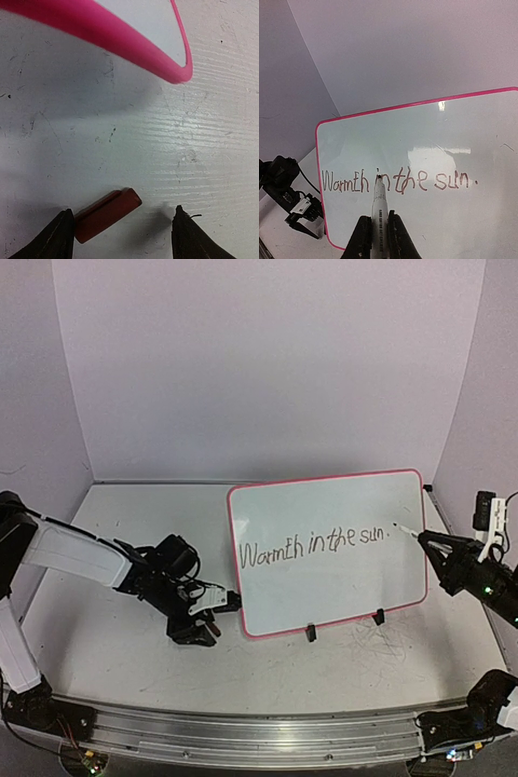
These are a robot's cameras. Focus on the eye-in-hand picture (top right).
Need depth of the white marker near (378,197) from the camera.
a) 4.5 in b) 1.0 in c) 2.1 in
a
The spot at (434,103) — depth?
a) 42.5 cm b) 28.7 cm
b
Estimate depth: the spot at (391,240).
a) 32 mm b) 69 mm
b
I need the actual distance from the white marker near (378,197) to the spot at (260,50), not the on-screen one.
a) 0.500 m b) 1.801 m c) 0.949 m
c
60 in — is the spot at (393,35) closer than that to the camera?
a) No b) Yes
b
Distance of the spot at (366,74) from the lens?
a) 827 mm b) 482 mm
a
